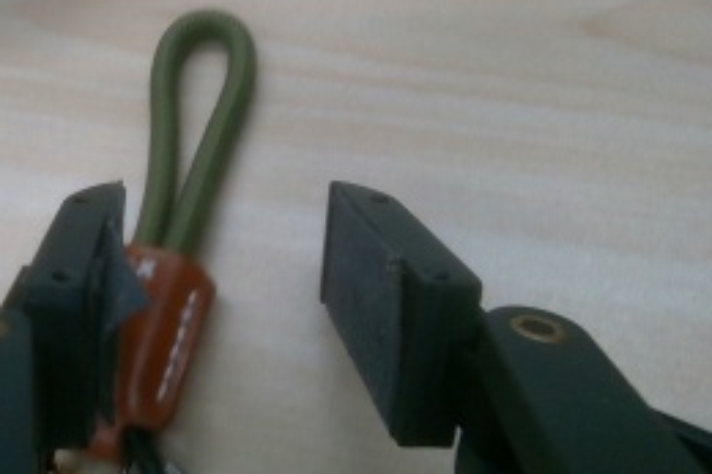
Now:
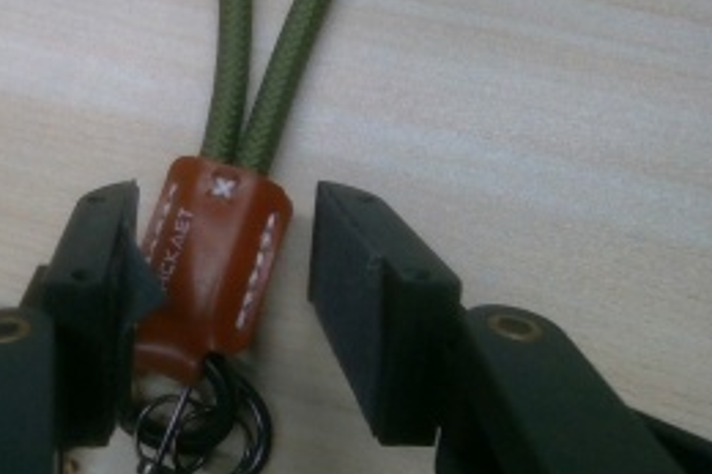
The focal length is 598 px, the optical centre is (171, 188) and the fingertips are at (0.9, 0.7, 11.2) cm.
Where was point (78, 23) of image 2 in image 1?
[32, 146]
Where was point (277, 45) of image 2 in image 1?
[200, 146]
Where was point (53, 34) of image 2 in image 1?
[11, 156]
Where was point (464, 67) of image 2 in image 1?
[369, 159]
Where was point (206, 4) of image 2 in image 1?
[141, 123]
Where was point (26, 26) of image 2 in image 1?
out of view
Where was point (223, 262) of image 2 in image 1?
[150, 330]
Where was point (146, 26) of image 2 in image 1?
[90, 144]
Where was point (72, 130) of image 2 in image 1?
[23, 236]
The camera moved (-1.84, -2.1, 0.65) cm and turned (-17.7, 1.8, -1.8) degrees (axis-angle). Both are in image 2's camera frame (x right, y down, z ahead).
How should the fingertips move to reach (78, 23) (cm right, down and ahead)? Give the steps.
Same point in image 1: (32, 146)
Lens distortion: small
Corrected for the turn = (32, 146) rotated by (17.7, -1.8, 1.8) degrees = (5, -57)
Shift in y = -57 - 23 = -80 px
Pixels from centre = -57 - 188 = -245 px
Depth = (focal length * move down - pixels from centre * move ahead) / shift = (598 * (-2.1) - (-245) * 0.65) / (-80) = (-1255.8 - (-159.25)) / (-80) = -1096.55 / (-80) = 13.7 cm
Right of the camera = (x - centre x) * depth / focal length = (78 - 171) * 13.7 / 598 = -2.1 cm
Down from the camera = (y - centre y) * depth / focal length = (23 - 188) * 13.7 / 598 = -3.8 cm
From the fingertips = (right, down, depth) - fingertips = (-2.1, -3.8, 13.7) - (0.9, 0.7, 11.2) = (-3.0, -4.5, 2.5) cm
Between the fingers? no
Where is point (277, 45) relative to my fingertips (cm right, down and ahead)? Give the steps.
Same point in image 1: (200, 146)
Lens distortion: small
Corrected for the turn = (200, 146) rotated by (17.7, -1.8, 1.8) degrees = (187, -49)
Shift in y = -49 - 45 = -94 px
Pixels from centre = -49 - 188 = -237 px
Depth = (focal length * move down - pixels from centre * move ahead) / shift = (598 * (-2.1) - (-237) * 0.65) / (-94) = (-1255.8 - (-154.05)) / (-94) = -1101.75 / (-94) = 11.7 cm
Right of the camera = (x - centre x) * depth / focal length = (277 - 171) * 11.7 / 598 = 2.1 cm
Down from the camera = (y - centre y) * depth / focal length = (45 - 188) * 11.7 / 598 = -2.8 cm
From the fingertips = (right, down, depth) - fingertips = (2.1, -2.8, 11.7) - (0.9, 0.7, 11.2) = (1.2, -3.5, 0.5) cm
Between the fingers? no
